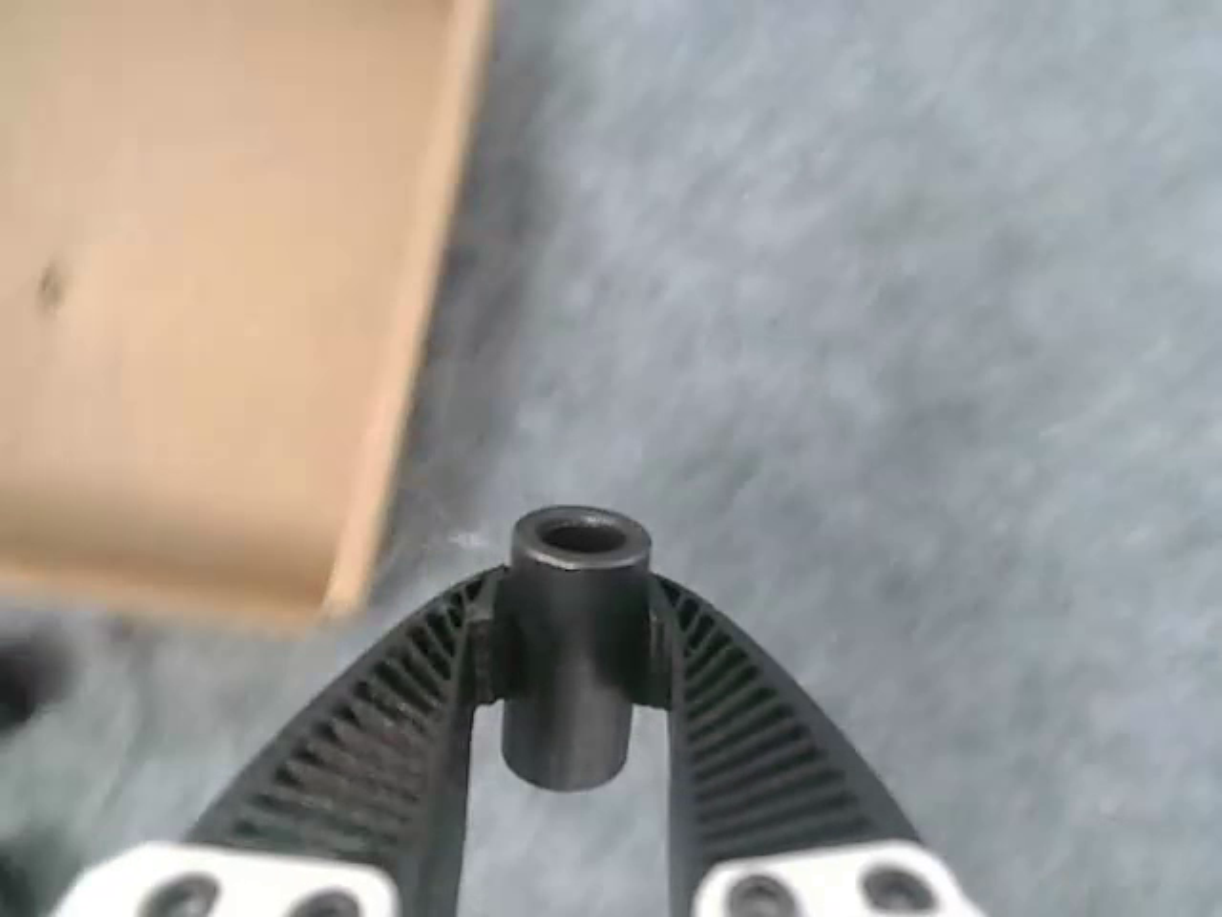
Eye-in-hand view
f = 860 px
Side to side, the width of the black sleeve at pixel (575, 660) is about 2.2 cm.
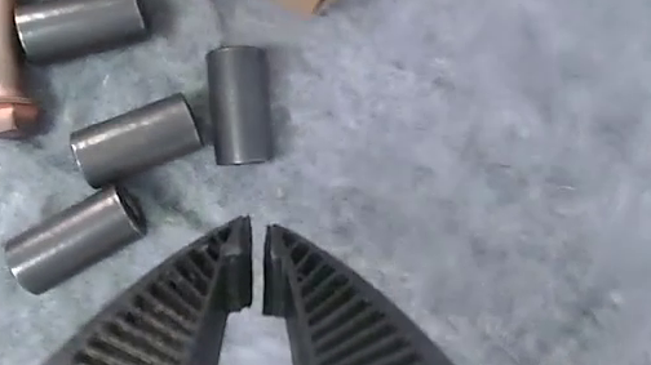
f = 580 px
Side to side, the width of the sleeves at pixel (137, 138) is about 1.7 cm.
